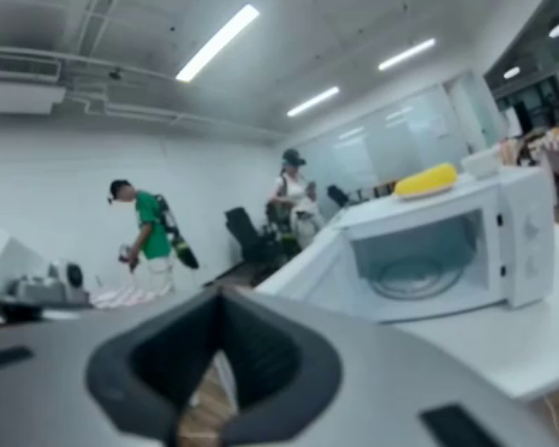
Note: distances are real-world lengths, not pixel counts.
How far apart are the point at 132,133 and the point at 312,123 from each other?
4.52m

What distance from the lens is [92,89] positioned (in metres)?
1.63

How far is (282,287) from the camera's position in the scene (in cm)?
26.1

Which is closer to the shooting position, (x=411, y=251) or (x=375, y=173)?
(x=411, y=251)

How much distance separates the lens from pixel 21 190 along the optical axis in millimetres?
1296

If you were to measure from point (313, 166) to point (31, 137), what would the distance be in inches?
234.00

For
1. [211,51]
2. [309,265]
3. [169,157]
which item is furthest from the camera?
[169,157]

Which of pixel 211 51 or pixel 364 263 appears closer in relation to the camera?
pixel 364 263

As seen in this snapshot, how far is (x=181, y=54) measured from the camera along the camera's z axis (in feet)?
7.84

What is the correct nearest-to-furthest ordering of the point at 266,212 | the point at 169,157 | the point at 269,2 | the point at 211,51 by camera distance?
the point at 211,51 → the point at 269,2 → the point at 169,157 → the point at 266,212

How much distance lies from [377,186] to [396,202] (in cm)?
479.7

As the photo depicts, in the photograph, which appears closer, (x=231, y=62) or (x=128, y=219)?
(x=128, y=219)

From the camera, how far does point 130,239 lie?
242.6 cm

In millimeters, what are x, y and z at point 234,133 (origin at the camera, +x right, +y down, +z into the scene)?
(-1000, -2103, 4634)

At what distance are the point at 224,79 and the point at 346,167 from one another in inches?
140.59

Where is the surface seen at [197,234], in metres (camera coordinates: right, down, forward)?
(-1.332, 0.204, 3.363)

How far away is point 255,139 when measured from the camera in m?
5.29

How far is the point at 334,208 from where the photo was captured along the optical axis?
5.78m

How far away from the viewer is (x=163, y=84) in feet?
8.94

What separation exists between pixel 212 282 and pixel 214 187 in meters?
1.73

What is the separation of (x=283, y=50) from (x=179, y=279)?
444.7 cm

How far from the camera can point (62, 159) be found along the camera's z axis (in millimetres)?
1717

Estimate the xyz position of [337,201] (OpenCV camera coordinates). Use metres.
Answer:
(1.355, -0.486, 5.091)
